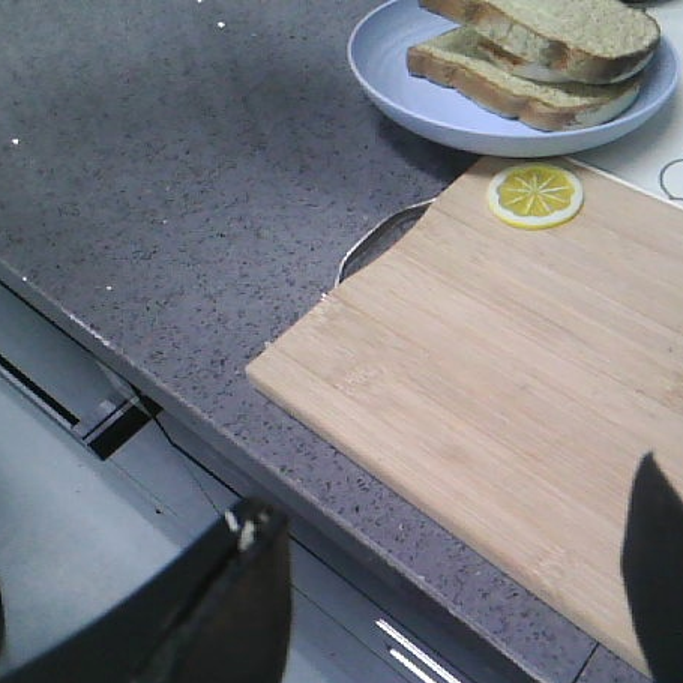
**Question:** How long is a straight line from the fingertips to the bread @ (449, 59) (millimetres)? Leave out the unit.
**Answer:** 445

